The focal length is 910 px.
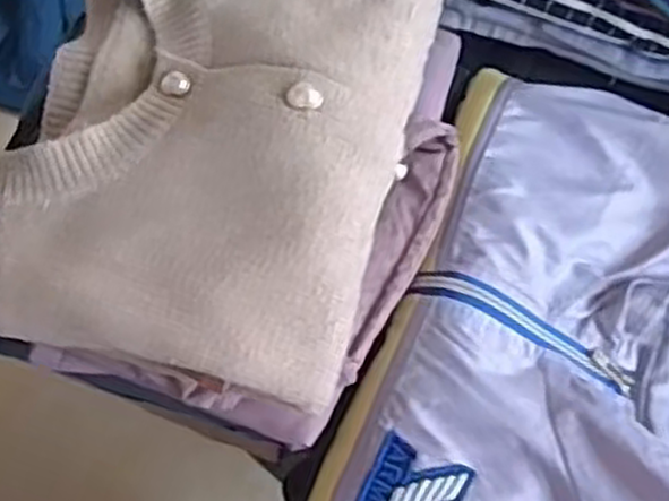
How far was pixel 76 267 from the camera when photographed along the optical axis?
0.416 m

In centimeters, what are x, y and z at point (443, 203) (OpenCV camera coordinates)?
(6.1, -2.7, 51.3)

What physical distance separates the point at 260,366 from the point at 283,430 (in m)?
0.076

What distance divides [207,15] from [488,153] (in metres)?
0.181

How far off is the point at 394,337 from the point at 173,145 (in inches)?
6.38

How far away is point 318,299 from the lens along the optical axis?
0.425 m

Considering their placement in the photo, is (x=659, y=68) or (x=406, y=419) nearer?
(x=406, y=419)

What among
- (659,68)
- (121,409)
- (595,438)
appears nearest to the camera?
(595,438)

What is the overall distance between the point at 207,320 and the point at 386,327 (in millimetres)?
133

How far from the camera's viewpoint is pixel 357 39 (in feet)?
1.553

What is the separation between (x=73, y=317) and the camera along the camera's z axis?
0.408m

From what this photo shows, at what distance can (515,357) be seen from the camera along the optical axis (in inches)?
19.37

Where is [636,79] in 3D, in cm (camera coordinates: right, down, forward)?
(19.1, -10.8, 57.8)

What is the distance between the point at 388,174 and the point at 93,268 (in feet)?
0.508

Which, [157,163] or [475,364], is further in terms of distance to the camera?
[475,364]

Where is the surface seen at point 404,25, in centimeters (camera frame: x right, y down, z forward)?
(3.7, -12.1, 48.3)

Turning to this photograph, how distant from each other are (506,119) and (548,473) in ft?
0.677

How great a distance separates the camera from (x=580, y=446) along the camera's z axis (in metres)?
0.469

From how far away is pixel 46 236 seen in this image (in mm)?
430

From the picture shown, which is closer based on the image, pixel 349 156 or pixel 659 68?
pixel 349 156

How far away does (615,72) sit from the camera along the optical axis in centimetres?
57.3

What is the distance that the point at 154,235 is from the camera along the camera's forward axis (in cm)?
41.8

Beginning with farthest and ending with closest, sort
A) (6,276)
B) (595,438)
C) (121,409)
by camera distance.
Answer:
(121,409) → (595,438) → (6,276)
